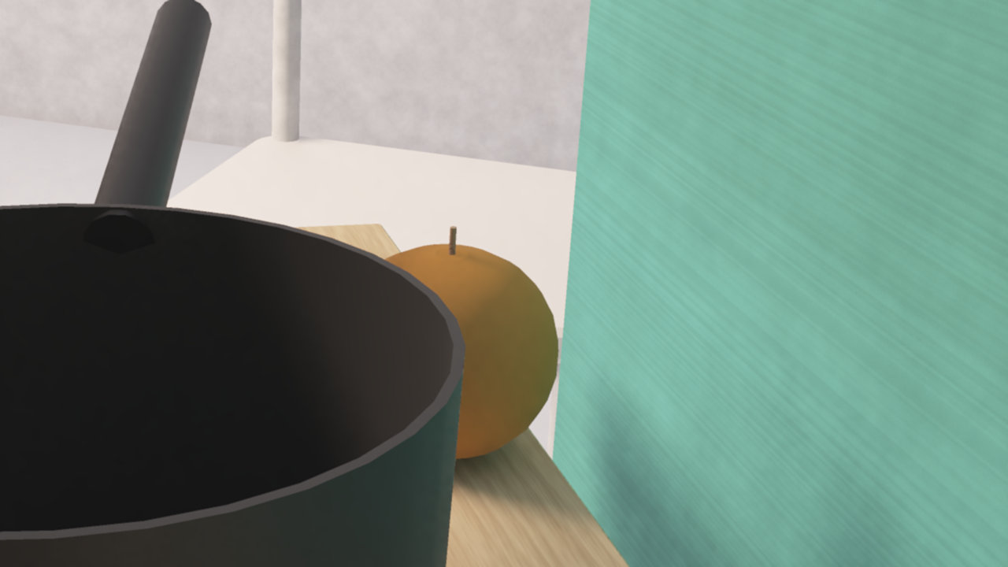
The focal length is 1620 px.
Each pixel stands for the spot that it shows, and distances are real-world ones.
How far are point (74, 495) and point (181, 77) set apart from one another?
0.154 metres

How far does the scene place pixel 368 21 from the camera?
10.076ft

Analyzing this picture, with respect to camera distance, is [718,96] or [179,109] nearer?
[179,109]

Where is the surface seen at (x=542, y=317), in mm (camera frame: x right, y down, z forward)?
(14, 12, 578)

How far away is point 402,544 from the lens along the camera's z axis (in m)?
0.365

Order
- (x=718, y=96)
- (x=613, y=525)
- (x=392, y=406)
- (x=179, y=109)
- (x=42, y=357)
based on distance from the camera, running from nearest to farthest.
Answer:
1. (x=392, y=406)
2. (x=42, y=357)
3. (x=179, y=109)
4. (x=718, y=96)
5. (x=613, y=525)

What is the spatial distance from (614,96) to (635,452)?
7.12 inches

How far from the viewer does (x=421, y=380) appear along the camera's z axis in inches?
17.41

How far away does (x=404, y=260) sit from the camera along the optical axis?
580 mm

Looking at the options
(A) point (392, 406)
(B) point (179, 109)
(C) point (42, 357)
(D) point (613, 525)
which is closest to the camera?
(A) point (392, 406)

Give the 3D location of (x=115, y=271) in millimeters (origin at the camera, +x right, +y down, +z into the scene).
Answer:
(-118, -4, 493)

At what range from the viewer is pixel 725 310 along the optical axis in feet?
2.332

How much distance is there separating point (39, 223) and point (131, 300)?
3.6cm

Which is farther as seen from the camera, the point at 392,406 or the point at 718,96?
the point at 718,96

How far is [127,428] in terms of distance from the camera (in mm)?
510

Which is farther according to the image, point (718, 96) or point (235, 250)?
point (718, 96)

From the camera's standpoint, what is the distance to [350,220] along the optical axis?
144.2 cm

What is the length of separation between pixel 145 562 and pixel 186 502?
207 millimetres

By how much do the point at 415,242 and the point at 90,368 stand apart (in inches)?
35.39

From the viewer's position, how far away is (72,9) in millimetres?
3205

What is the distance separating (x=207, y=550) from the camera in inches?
12.60

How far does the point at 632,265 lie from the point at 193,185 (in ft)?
2.578

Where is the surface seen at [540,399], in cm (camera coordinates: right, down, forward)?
(1.3, 4.2, 58.1)
